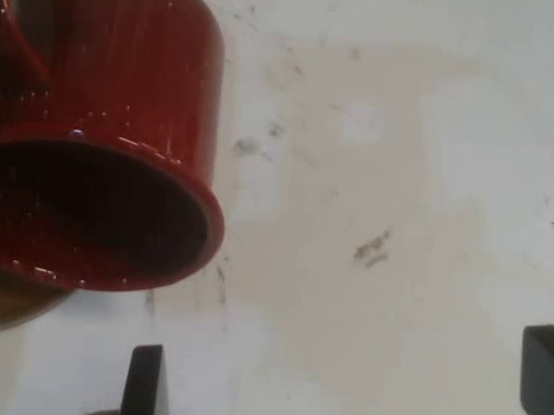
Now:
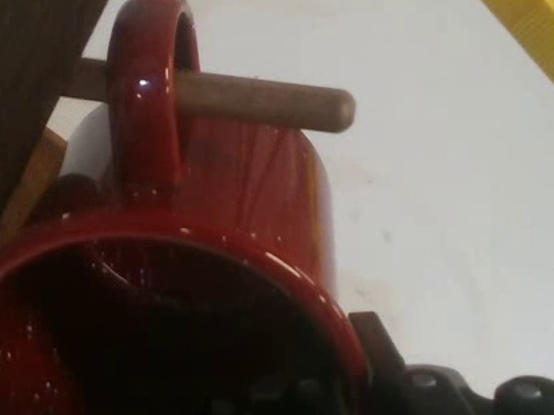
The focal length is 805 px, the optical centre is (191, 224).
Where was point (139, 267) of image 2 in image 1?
hidden
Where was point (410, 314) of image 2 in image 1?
[388, 112]
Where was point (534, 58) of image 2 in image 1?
out of view
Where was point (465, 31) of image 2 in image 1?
out of view
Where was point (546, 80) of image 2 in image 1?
out of view
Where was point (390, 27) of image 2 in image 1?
out of view
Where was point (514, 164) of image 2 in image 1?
out of view
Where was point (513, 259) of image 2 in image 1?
[490, 39]
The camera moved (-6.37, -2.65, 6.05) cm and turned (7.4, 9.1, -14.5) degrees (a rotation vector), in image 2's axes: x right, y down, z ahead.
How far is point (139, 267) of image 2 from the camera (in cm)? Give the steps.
Same point in image 1: hidden, so can't triangulate
Estimated depth ≈ 23.2 cm
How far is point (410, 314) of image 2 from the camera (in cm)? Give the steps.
Same point in image 1: (388, 112)
Lens distortion: small
Without the rotation = (388, 112) rotated by (-7.4, -9.1, 14.5) degrees = (265, 253)
Shift in x = 265 − 410 = -145 px
Pixels from centre = 265 − 191 = 74 px
Depth = (focal length × move right − pixels from centre × move ahead) ÷ shift = (805 × (-6.37) − 74 × 6.05) ÷ (-145) = (-5127.85 − 447.7) ÷ (-145) = -5575.55 ÷ (-145) = 38.5 cm
